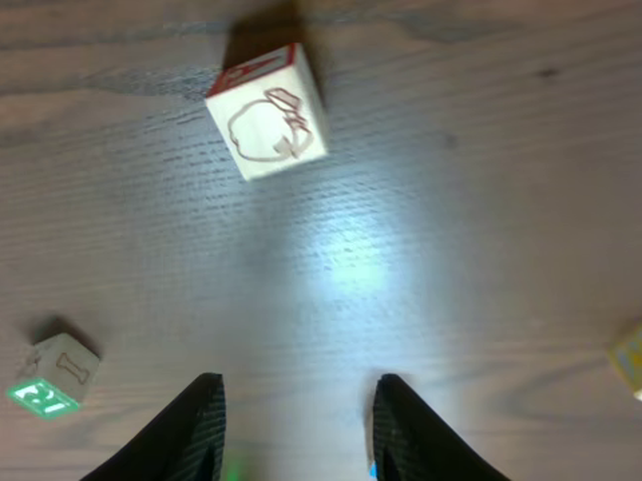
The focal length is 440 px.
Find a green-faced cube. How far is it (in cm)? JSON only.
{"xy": [58, 372], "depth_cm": 22.8}
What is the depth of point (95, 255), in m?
0.208
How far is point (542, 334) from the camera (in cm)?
23.0
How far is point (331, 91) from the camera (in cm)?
15.7
